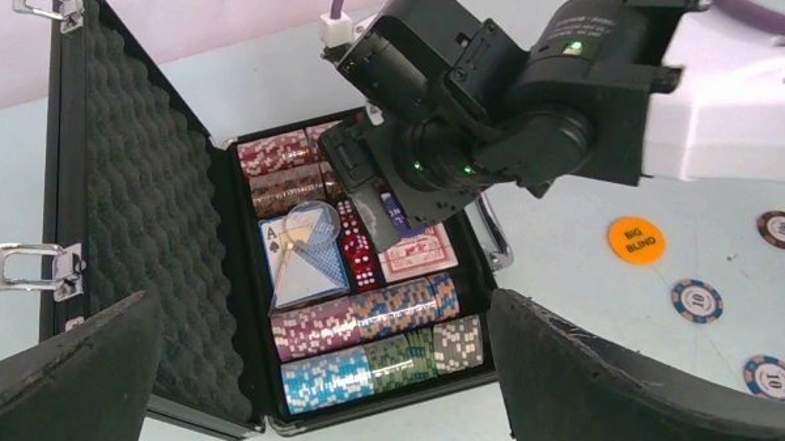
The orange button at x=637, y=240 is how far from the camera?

The distance between the lens and the orange button at x=637, y=240 is 51.8 centimeters.

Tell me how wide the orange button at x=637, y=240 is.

To grasp the orange button at x=637, y=240, the gripper must open about 5.1 centimeters.

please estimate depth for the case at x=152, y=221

The case at x=152, y=221 is at a depth of 39.3 centimeters.

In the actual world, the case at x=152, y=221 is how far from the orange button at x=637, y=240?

A straight line from the case at x=152, y=221 to the orange button at x=637, y=240 would be 42.8 centimeters long.

